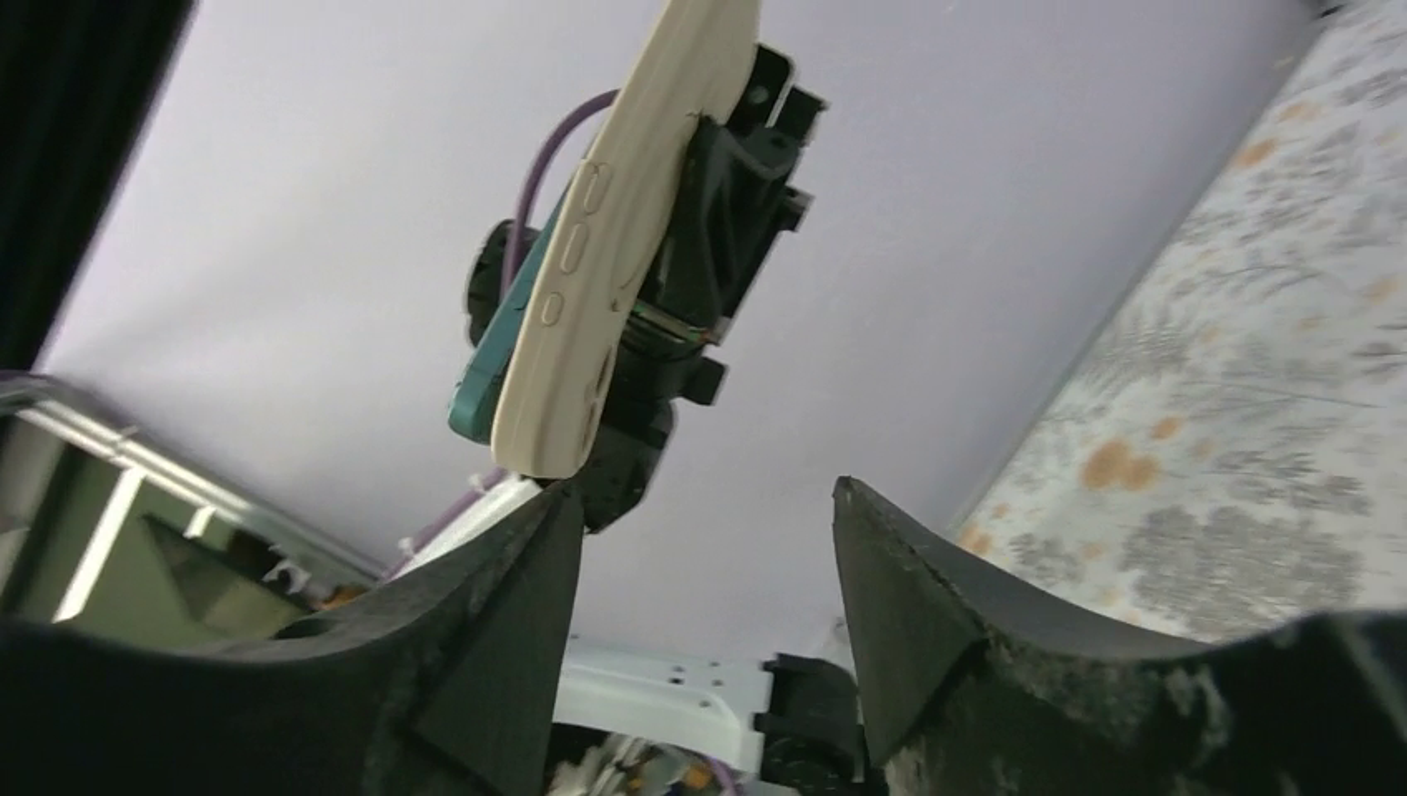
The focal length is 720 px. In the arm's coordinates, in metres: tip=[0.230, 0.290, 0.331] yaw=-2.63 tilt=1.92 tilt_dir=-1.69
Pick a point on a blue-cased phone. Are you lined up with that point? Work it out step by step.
Blue-cased phone: pixel (481, 385)
Where the gripper would land if lowered vertically: (706, 494)
Gap right in the picture ≈ -0.005 m
Gap up in the picture ≈ 0.003 m
Picture right, in the arm's axes = (cos(yaw), sin(yaw)) = (cos(-2.63), sin(-2.63)) = (-0.872, -0.490)
Picture up, in the arm's axes = (-sin(yaw), cos(yaw)) = (0.490, -0.872)
Move = gap right × picture right + gap up × picture up = -0.005 × (-0.872, -0.490) + 0.003 × (0.490, -0.872) = (0.006, 0.000) m
New position = tip + move = (0.230, 0.290) + (0.006, 0.000) = (0.236, 0.290) m
Length of the move = √(0.006² + 0.000²) = 0.006 m
Lined up (within 0.02 m)? 0.006 < 0.02, so yes
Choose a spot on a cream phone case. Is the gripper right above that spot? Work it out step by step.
Cream phone case: pixel (686, 83)
Where the gripper would land if lowered vertically: (706, 494)
Gap right in the picture ≈ 0.075 m, after correcting for the viewing angle (in raw pixels, the point is left of the landing spot)
Gap up in the picture ≈ 0.033 m
Picture right, in the arm's axes = (cos(yaw), sin(yaw)) = (cos(-2.63), sin(-2.63)) = (-0.872, -0.490)
Picture up, in the arm's axes = (-sin(yaw), cos(yaw)) = (0.490, -0.872)
Move = gap right × picture right + gap up × picture up = 0.075 × (-0.872, -0.490) + 0.033 × (0.490, -0.872) = (-0.049, -0.066) m
New position = tip + move = (0.230, 0.290) + (-0.049, -0.066) = (0.181, 0.224) m
Length of the move = √((-0.049)² + (-0.066)²) = 0.082 m
Lined up (within 0.02 m)? 0.082 ≥ 0.02, so no
